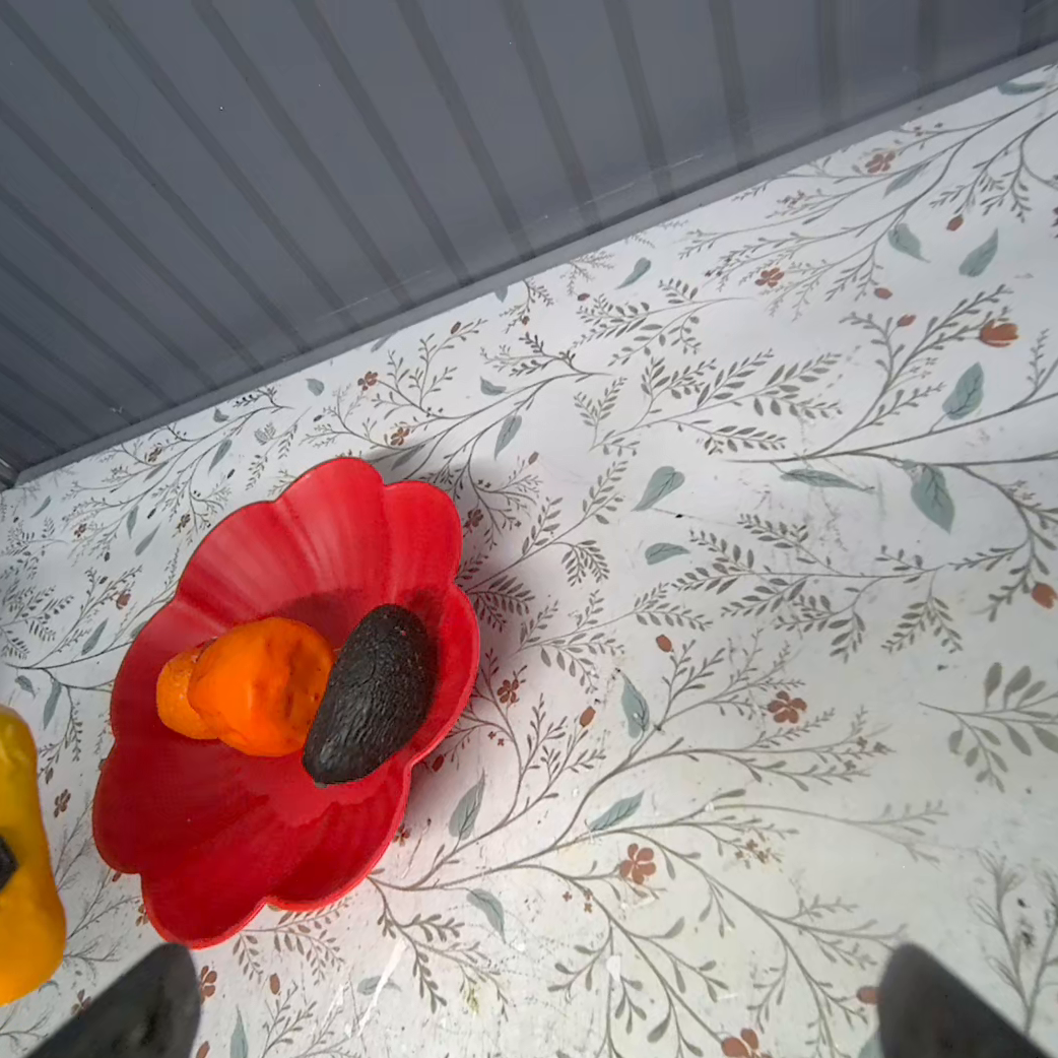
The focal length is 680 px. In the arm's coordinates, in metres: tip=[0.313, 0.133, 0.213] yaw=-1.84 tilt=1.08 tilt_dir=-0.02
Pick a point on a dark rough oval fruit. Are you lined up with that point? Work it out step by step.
Dark rough oval fruit: at (382, 682)
Spot straight below the gripper: (760, 1021)
Error right in the image: about -0.151 m
Error up in the image: about 0.138 m
Image right, in the arm's axes = (cos(yaw), sin(yaw)) = (cos(-1.84), sin(-1.84)) = (-0.266, -0.964)
Image up, in the arm's axes = (-sin(yaw), cos(yaw)) = (0.964, -0.266)
Move = error right * image right + error up * image up = -0.151 * (-0.266, -0.964) + 0.138 * (0.964, -0.266) = (0.173, 0.109) m
Target = tip + move = (0.313, 0.133) + (0.173, 0.109) = (0.486, 0.242) m
Length of the move = sqrt(0.173^2 + 0.109^2) = 0.204 m
Lined up (within 0.02 m)? 0.204 >= 0.02, so no
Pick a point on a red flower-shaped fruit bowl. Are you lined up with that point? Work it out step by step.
Red flower-shaped fruit bowl: at (233, 835)
Spot straight below the gripper: (760, 1021)
Error right in the image: about -0.272 m
Error up in the image: about 0.090 m
Image right, in the arm's axes = (cos(yaw), sin(yaw)) = (cos(-1.84), sin(-1.84)) = (-0.266, -0.964)
Image up, in the arm's axes = (-sin(yaw), cos(yaw)) = (0.964, -0.266)
Move = error right * image right + error up * image up = -0.272 * (-0.266, -0.964) + 0.090 * (0.964, -0.266) = (0.159, 0.238) m
Target = tip + move = (0.313, 0.133) + (0.159, 0.238) = (0.472, 0.371) m
Length of the move = sqrt(0.159^2 + 0.238^2) = 0.286 m
Lined up (within 0.02 m)? 0.286 >= 0.02, so no
